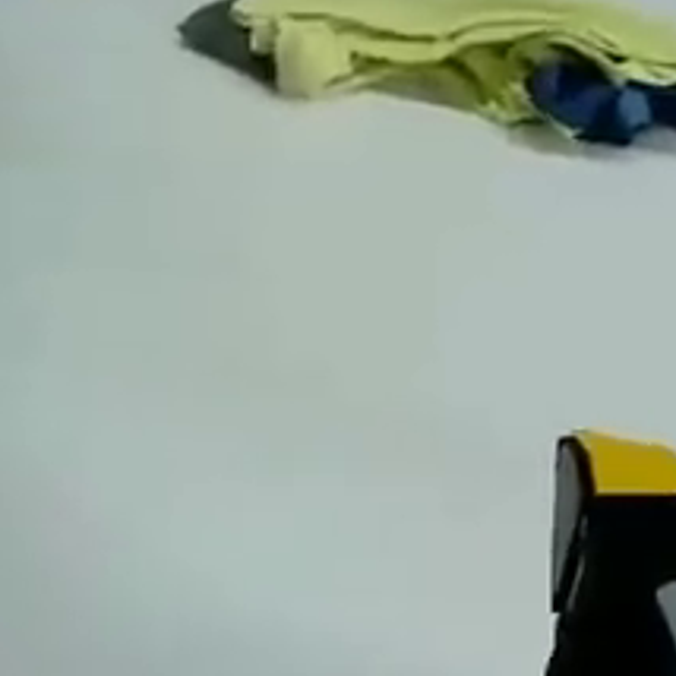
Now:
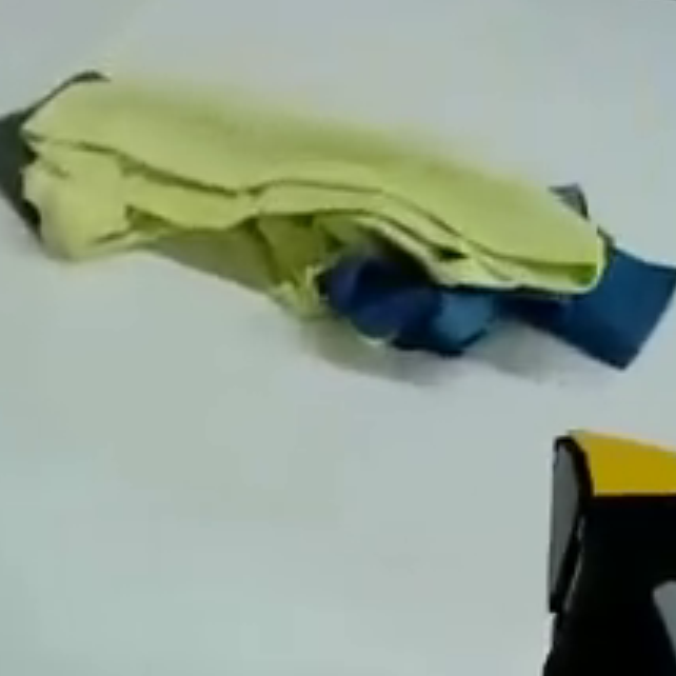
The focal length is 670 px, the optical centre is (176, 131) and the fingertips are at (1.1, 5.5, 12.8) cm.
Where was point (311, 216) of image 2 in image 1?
[509, 43]
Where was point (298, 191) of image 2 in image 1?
[493, 28]
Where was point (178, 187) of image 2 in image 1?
[386, 40]
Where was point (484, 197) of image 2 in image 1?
[631, 24]
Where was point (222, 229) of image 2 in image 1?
[434, 64]
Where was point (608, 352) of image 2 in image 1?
out of view
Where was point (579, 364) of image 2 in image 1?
out of view
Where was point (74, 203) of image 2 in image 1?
[311, 52]
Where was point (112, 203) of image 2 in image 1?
[338, 52]
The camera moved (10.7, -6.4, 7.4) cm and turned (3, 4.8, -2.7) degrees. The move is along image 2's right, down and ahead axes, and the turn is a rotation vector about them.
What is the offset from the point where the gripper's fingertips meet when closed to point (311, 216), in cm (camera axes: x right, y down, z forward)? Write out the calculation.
Same point in image 1: (509, 43)
Lens distortion: too large to triangulate
Estimated depth ≈ 31.3 cm
Right of the camera ≈ 6.4 cm
Down from the camera ≈ 4.1 cm
From the fingertips = (right, down, depth) - fingertips = (6.4, 4.1, 31.3) - (1.1, 5.5, 12.8) = (5.3, -1.4, 18.5) cm
Between the fingers? no
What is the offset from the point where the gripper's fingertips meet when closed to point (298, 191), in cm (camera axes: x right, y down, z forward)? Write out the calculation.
Same point in image 1: (493, 28)
Lens distortion: too large to triangulate
Estimated depth ≈ 32.0 cm
Right of the camera = (x - centre x) * depth / focal length = (298 - 176) * 32.0 / 670 = 5.8 cm
Down from the camera = (y - centre y) * depth / focal length = (191 - 131) * 32.0 / 670 = 2.9 cm
From the fingertips = (right, down, depth) - fingertips = (5.8, 2.9, 32.0) - (1.1, 5.5, 12.8) = (4.7, -2.6, 19.2) cm
Between the fingers? no
